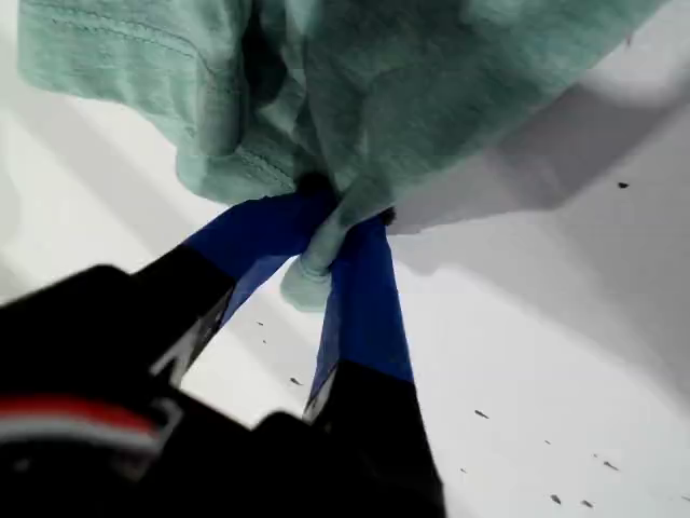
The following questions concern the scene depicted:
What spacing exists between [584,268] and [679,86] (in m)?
0.045

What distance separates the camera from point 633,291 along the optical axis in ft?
0.413

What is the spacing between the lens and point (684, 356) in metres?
0.131

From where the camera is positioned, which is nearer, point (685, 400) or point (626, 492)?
point (685, 400)

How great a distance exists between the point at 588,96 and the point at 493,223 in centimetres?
3.7

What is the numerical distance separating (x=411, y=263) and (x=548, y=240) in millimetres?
39

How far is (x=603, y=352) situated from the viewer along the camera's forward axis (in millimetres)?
141

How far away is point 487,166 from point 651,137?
33 mm

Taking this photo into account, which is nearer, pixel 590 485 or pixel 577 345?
pixel 577 345

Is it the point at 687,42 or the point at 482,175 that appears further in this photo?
the point at 482,175

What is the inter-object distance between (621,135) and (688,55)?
0.018 m

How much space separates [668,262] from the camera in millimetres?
117

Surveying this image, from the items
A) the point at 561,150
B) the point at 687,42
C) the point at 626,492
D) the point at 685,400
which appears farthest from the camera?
the point at 626,492

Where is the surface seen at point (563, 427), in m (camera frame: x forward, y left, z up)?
(0.167, -0.069, -0.053)

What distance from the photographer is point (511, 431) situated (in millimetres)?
179

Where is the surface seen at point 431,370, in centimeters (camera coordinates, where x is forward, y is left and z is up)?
(17.8, -3.0, -3.8)

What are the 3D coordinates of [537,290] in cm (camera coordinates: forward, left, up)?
(13.8, -5.1, -0.8)

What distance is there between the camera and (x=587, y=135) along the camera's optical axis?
11.2 cm

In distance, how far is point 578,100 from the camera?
109 millimetres

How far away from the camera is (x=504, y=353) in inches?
6.20

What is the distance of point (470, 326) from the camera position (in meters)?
0.157

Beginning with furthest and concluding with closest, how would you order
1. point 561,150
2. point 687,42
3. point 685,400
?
point 685,400 → point 561,150 → point 687,42
